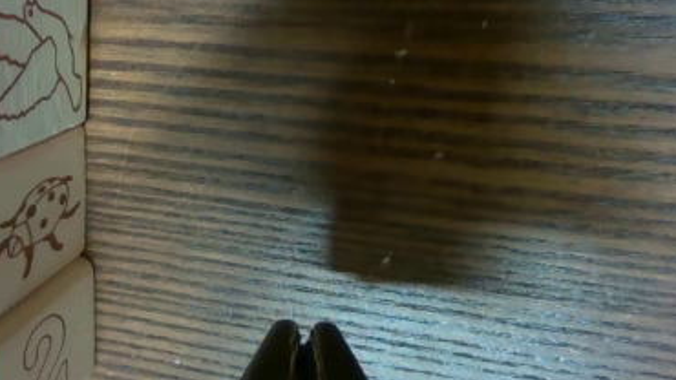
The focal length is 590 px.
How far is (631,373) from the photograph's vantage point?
107 millimetres

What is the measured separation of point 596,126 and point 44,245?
98 mm

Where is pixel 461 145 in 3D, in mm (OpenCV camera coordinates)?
(20, -8, 99)

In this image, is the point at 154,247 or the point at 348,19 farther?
the point at 154,247

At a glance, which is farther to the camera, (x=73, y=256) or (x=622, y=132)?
(x=73, y=256)

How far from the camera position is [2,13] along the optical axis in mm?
82

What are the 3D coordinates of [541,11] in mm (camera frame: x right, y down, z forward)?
(31, -27, 89)

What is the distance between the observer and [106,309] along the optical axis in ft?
0.418

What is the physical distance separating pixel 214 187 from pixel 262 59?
0.027 metres

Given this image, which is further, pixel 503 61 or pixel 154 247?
pixel 154 247

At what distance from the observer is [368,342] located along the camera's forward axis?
0.382ft

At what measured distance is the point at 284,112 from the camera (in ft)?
0.338

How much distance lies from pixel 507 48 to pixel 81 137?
0.260ft

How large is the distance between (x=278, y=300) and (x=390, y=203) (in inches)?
1.20

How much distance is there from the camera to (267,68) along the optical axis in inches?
3.97

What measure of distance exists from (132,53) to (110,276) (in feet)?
0.158

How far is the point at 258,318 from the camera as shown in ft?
0.393

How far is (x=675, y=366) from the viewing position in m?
0.105

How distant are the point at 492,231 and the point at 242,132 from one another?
47 millimetres

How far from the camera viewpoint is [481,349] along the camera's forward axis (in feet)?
0.367

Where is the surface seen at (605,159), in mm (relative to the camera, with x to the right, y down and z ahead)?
(42, -5, 95)
